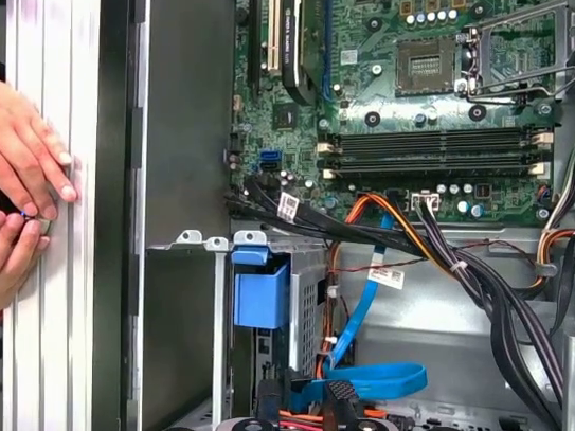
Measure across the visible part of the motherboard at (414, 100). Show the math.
True size ≈ 24.5 cm
Opposite edges: (233, 99), (556, 101)
Size in the image = sqrt((556 - 233)^2 + (101 - 99)^2) = 323 px
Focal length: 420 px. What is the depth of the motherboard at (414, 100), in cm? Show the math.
Depth = focal length * true size / size in the image = 420 * 24.5 / 323 = 31.9 cm
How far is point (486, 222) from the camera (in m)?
0.304
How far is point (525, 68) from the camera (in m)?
0.295
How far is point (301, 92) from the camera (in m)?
0.294
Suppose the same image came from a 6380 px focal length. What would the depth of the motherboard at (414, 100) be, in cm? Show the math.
Depth = focal length * true size / size in the image = 6380 * 24.5 / 323 = 483.9 cm
